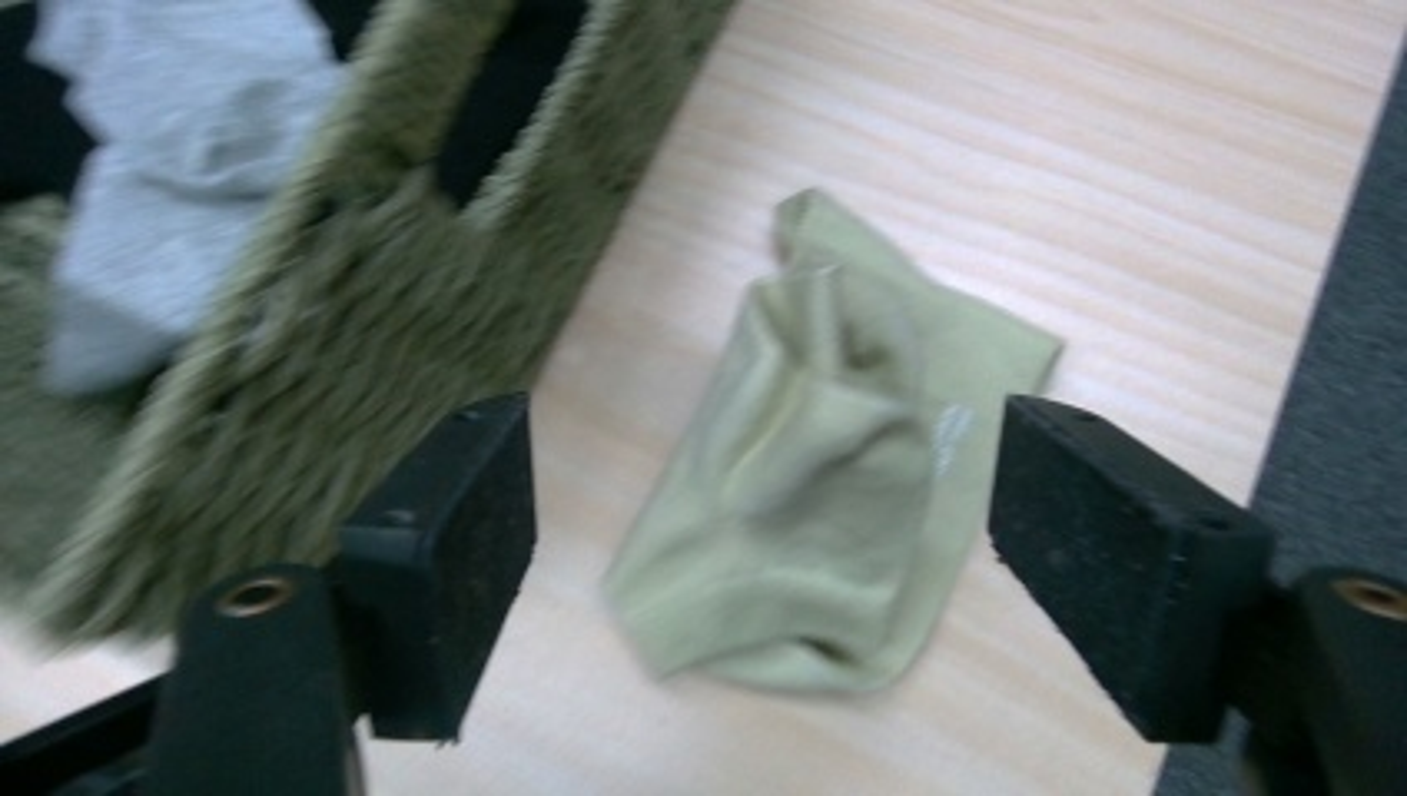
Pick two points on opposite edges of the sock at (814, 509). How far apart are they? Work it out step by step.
Real span ≈ 12.7 cm
Edge pixels: (735, 679), (922, 280)
Apparent span = √((922 − 735)² + (679 − 280)²) = 441 px
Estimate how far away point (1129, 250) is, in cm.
21.5
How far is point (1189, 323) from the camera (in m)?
0.209
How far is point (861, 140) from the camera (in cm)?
23.0
